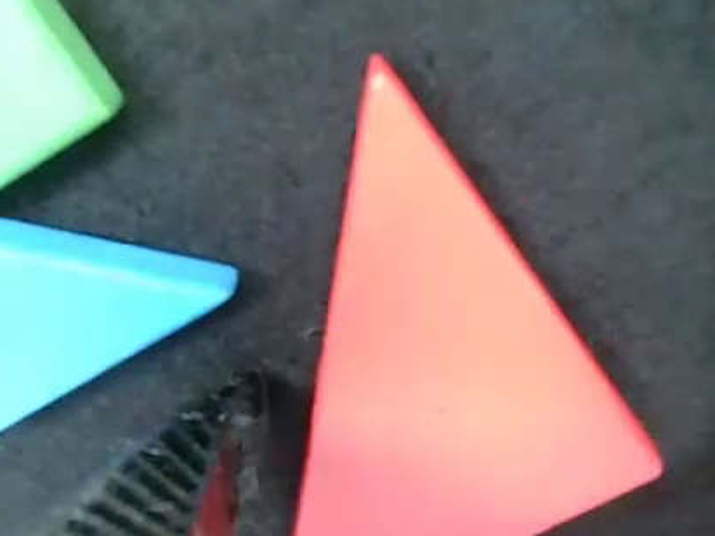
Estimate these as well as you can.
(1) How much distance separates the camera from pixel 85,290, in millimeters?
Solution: It's about 103 millimeters away.
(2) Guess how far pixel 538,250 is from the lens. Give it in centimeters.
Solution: The depth is 11 centimeters.
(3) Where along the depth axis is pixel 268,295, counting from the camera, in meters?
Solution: About 0.11 meters.
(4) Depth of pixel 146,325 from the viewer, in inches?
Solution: Estimated at 4 inches.
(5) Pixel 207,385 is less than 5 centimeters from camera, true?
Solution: No.
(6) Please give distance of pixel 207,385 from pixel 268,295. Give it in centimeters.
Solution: I'd say 2 centimeters.
